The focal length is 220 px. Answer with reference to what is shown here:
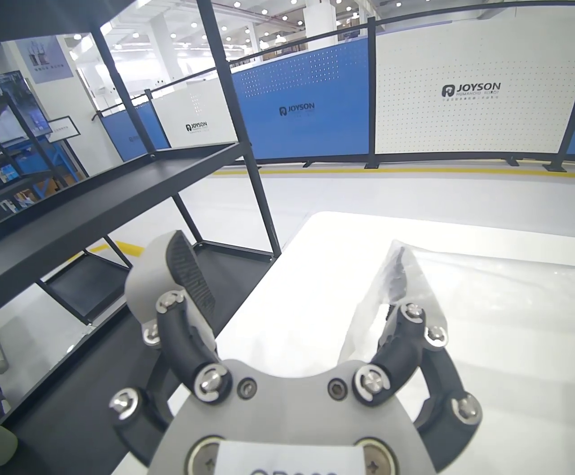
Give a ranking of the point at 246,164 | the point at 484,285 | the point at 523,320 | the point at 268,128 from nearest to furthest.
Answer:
the point at 523,320 < the point at 484,285 < the point at 246,164 < the point at 268,128

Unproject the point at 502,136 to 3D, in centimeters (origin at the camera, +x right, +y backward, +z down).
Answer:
(169.2, -160.7, -82.0)

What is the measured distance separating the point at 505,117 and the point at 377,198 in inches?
46.59

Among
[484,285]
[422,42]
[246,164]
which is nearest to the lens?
[484,285]

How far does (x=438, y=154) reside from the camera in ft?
6.265

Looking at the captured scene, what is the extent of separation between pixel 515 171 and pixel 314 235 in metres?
2.157

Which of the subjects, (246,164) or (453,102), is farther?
(453,102)

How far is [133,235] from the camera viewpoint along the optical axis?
1827 millimetres

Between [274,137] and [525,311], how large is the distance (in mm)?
2507

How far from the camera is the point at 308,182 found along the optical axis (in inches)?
85.51

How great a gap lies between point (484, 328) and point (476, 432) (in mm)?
101

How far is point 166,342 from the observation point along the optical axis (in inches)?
2.81

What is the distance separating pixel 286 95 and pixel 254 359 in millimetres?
2398

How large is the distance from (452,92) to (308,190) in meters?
1.383

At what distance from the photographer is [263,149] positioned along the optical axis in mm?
2490

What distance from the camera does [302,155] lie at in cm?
241.3

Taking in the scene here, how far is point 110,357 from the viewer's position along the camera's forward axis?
1.693 feet

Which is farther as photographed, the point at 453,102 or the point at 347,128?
the point at 347,128

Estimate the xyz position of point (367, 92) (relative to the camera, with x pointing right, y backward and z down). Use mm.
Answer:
(653, -1858, -1283)

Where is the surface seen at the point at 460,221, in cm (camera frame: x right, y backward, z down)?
(102.3, -128.4, -9.9)

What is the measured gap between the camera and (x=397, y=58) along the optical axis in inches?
64.41

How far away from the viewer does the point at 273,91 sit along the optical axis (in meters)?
2.088

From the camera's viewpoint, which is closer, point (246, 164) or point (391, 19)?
point (246, 164)
